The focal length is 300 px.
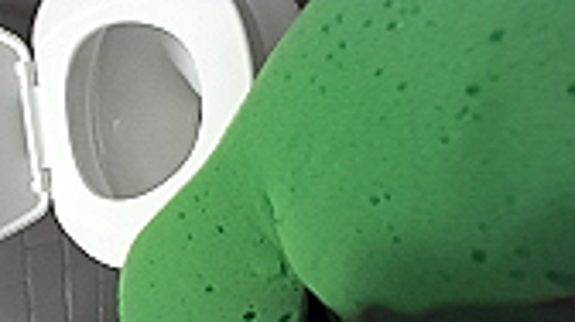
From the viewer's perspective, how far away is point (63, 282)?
0.785m

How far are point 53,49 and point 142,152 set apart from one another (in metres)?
0.198

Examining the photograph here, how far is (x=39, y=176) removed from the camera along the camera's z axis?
1.505ft

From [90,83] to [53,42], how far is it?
74mm

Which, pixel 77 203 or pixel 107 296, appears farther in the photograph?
pixel 107 296

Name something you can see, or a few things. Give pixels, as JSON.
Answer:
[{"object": "sponge", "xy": [402, 155]}, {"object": "seat ring", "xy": [231, 77]}]

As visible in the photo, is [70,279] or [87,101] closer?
[87,101]

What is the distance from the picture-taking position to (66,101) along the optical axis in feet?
1.422

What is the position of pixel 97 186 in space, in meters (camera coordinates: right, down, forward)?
(-0.273, 0.034, 0.447)

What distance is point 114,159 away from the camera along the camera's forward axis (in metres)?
0.508

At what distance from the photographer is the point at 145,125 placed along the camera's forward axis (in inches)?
21.51

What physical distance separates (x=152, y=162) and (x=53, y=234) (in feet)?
1.464

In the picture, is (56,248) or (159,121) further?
(56,248)

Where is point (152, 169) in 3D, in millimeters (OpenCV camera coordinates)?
(-229, 11, 538)

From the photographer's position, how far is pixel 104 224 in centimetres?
39.0

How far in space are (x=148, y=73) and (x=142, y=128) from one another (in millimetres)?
100

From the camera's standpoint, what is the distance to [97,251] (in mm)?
398

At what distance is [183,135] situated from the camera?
1.911 feet
